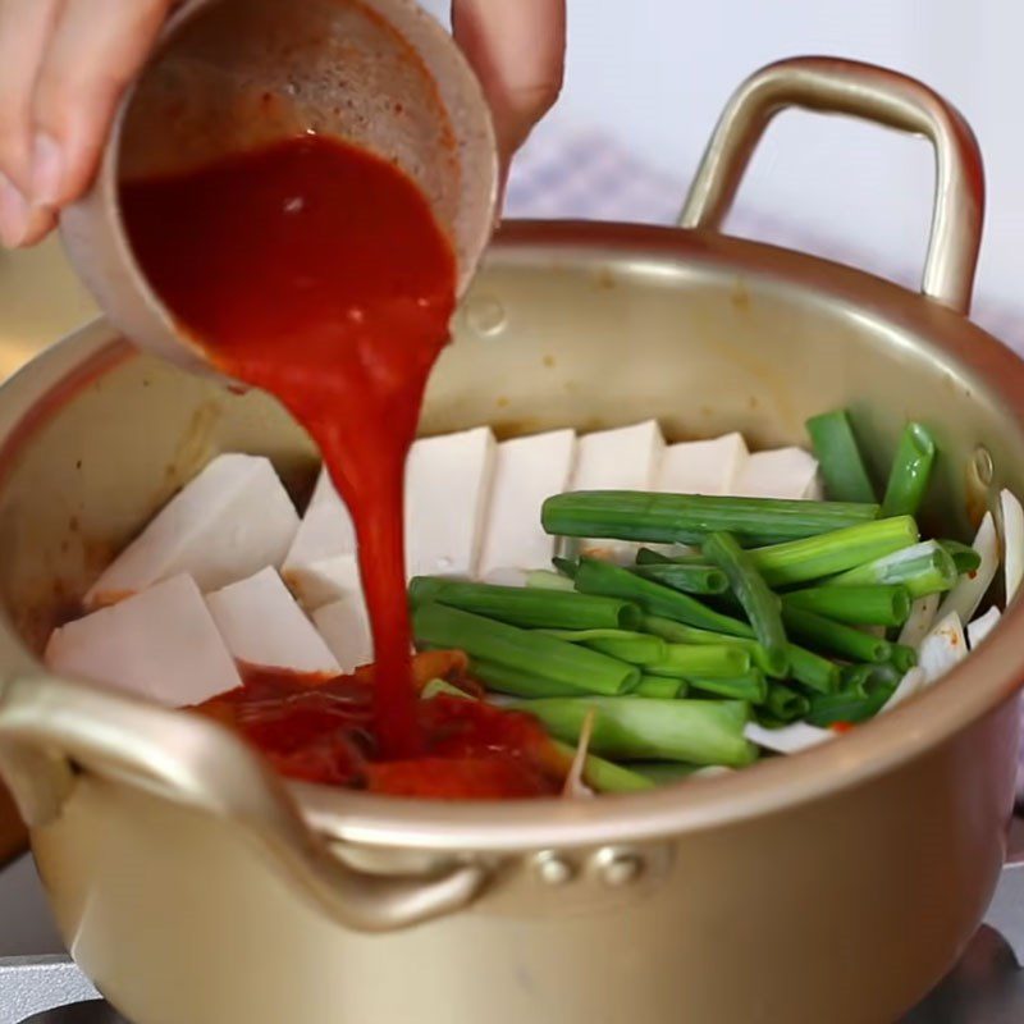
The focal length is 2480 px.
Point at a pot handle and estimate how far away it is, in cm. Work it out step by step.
Position in the image: (867, 106)
Edge pixels: (726, 106), (982, 201)
Span in pixels = √((982 - 726)² + (201 - 106)²) = 273 px
Real span ≈ 5.6 cm
Distance from the camera = focal length · real span / span in pixels = 2480 · 5.6 / 273 = 50.9 cm
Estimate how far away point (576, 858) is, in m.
0.372
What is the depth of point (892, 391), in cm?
51.7
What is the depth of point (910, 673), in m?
0.477
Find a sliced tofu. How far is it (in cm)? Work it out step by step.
Position in the image: (209, 531)
Edge pixels: (86, 598), (283, 490)
Span in pixels = √((283 - 86)² + (598 - 490)²) = 225 px
Real span ≈ 4.9 cm
Distance from the camera = focal length · real span / span in pixels = 2480 · 4.9 / 225 = 54.0 cm
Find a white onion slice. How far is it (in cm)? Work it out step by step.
Position in the image: (976, 579)
Edge pixels: (958, 616), (995, 522)
Span in pixels = √((995 - 958)² + (616 - 522)²) = 101 px
Real span ≈ 2.0 cm
Distance from the camera = focal length · real span / span in pixels = 2480 · 2.0 / 101 = 49.1 cm
